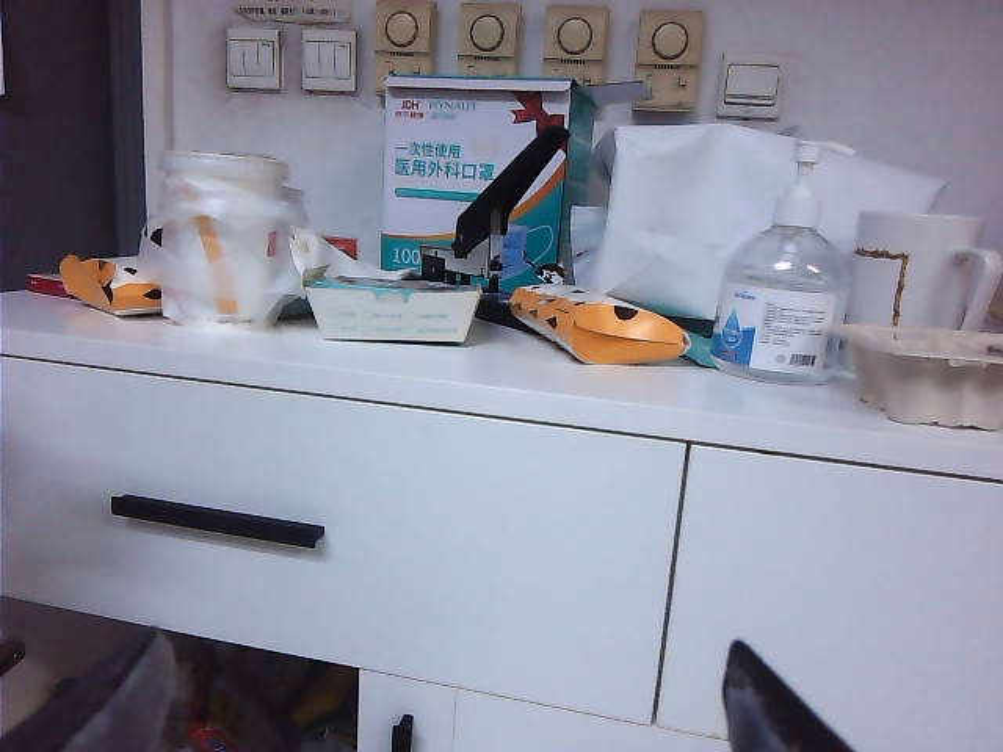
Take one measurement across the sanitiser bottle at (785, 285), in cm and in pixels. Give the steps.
True span ≈ 16.4 cm
Edge pixels: (767, 379), (814, 143)
Apparent span = √((814 - 767)² + (379 - 143)²) = 241 px
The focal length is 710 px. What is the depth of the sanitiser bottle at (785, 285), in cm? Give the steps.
Depth = focal length · true span / apparent span = 710 · 16.4 / 241 = 48.3 cm
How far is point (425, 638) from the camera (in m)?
0.471
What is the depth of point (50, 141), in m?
1.107
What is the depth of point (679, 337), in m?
0.506
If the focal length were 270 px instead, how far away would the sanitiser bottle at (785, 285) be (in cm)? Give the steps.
Depth = focal length · true span / apparent span = 270 · 16.4 / 241 = 18.4 cm
